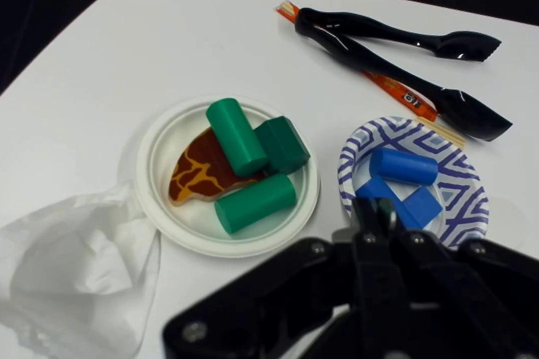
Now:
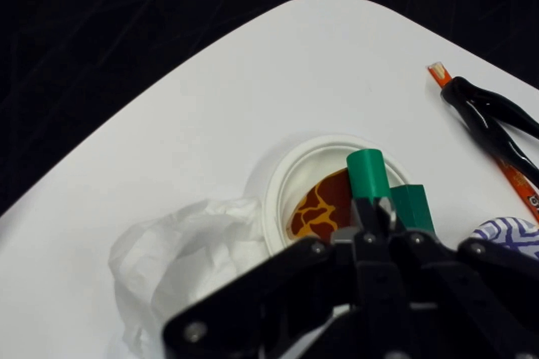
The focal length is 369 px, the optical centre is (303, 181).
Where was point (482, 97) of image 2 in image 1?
[334, 19]
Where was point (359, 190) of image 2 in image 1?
[224, 140]
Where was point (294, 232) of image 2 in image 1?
[174, 198]
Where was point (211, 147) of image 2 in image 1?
[70, 150]
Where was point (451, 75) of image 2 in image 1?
[299, 8]
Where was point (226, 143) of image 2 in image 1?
[84, 142]
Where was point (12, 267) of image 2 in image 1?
out of view
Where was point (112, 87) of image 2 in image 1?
hidden
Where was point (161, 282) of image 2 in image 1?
[17, 277]
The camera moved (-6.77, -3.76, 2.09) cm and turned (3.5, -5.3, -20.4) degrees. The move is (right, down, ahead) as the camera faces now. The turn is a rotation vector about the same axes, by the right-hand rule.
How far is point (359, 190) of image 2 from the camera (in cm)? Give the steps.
Match in image 1: (224, 140)
Lens distortion: small
Corrected for the turn = (224, 140) rotated by (-3.5, 5.3, 20.4) degrees = (274, 144)
Shift in x = 274 − 359 = -85 px
Pixels from centre = 274 − 303 = -29 px
Depth = (focal length × move right − pixels from centre × move ahead) ÷ shift = (369 × (-6.77) − (-29) × 2.09) ÷ (-85) = (-2498.13 − (-60.61)) ÷ (-85) = -2437.52 ÷ (-85) = 28.7 cm
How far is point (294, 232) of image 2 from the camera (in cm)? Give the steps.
Match in image 1: (174, 198)
Lens distortion: small
Corrected for the turn = (174, 198) rotated by (-3.5, 5.3, 20.4) degrees = (209, 180)
Shift in x = 209 − 294 = -85 px
Pixels from centre = 209 − 303 = -94 px
Depth = (focal length × move right − pixels from centre × move ahead) ÷ shift = (369 × (-6.77) − (-94) × 2.09) ÷ (-85) = (-2498.13 − (-196.46)) ÷ (-85) = -2301.67 ÷ (-85) = 27.1 cm
